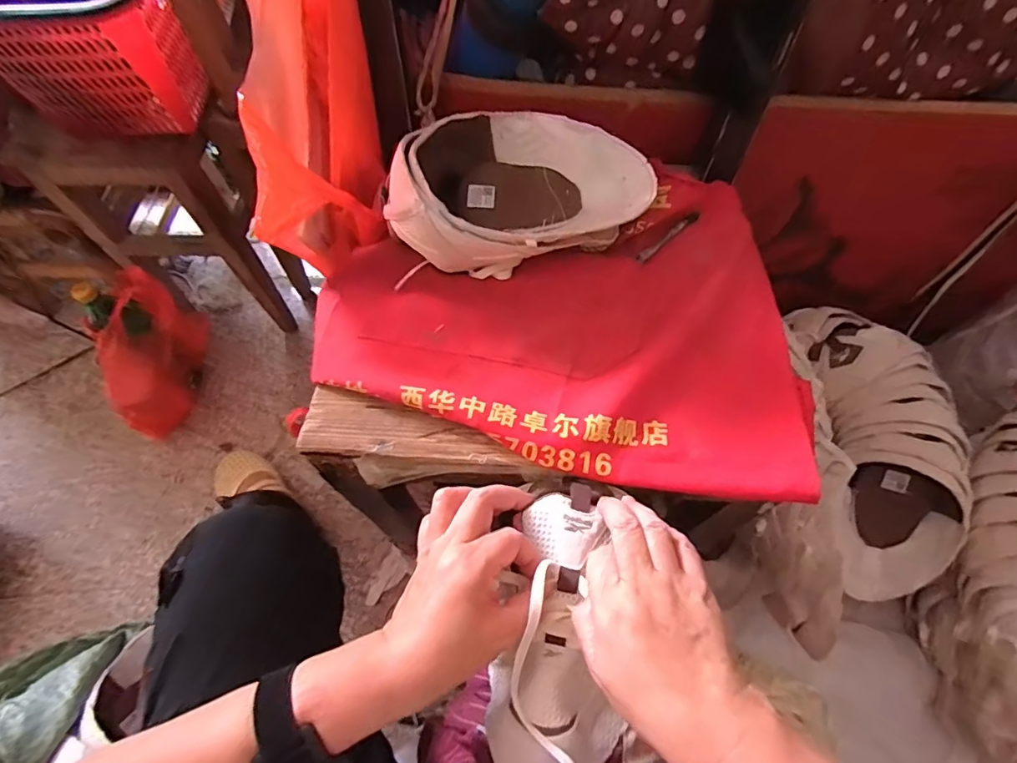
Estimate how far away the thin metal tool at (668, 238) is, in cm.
51.8
